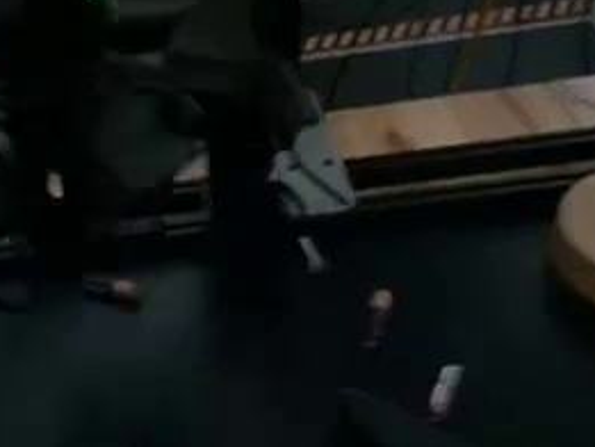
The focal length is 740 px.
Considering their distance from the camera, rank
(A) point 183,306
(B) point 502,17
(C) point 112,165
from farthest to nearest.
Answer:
(B) point 502,17 → (A) point 183,306 → (C) point 112,165

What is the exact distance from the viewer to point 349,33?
273.4cm

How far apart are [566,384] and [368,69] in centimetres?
212.9

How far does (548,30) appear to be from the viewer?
265.7 centimetres

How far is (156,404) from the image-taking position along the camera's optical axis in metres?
0.466

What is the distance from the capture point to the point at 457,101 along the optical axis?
0.751 meters

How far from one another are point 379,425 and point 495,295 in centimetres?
46.6

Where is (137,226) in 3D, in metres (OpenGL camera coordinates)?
(-0.130, -0.003, -0.588)

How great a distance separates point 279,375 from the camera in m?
0.486

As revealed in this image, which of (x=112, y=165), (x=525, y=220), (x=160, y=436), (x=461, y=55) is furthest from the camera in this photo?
(x=461, y=55)

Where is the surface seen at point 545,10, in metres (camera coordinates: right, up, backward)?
(0.836, 0.730, -2.835)

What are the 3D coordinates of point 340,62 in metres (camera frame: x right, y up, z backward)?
(0.125, 0.523, -2.561)

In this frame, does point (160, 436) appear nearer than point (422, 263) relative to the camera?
Yes

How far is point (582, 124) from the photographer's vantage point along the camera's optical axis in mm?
699

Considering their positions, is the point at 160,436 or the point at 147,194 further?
the point at 160,436

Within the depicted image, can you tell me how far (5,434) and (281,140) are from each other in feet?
0.946

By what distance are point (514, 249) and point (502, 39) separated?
2173 millimetres

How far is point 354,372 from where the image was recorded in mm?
488

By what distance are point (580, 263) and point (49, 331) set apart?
370 millimetres

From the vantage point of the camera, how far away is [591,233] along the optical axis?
21.30 inches

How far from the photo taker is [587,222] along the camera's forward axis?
21.65 inches

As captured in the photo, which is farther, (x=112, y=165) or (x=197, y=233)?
(x=197, y=233)

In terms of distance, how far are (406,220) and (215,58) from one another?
0.679 feet
